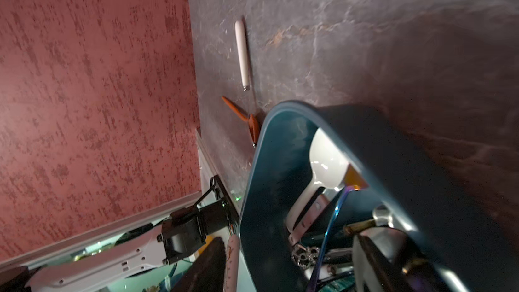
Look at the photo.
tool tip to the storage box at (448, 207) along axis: 0.007 m.
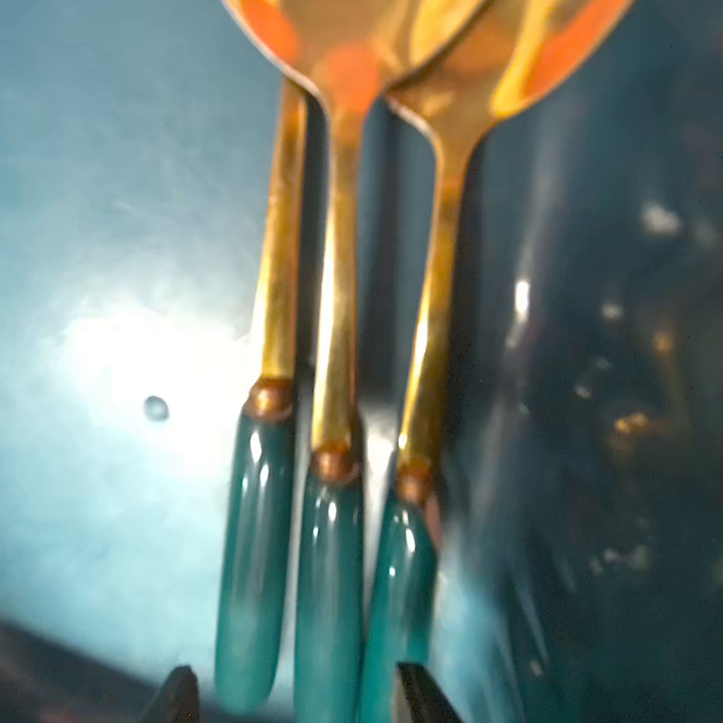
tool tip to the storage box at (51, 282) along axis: 0.033 m.
